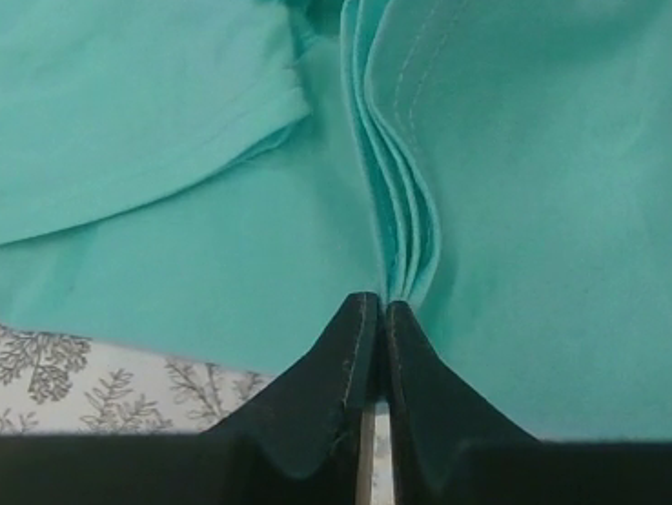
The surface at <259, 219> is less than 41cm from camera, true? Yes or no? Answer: yes
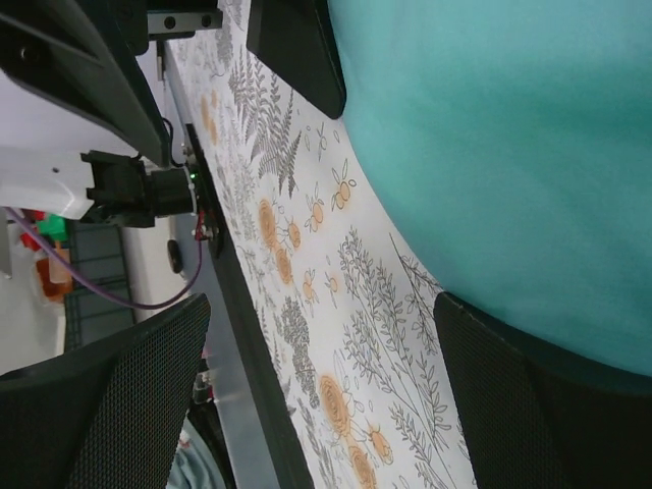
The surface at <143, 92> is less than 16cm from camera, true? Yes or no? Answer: yes
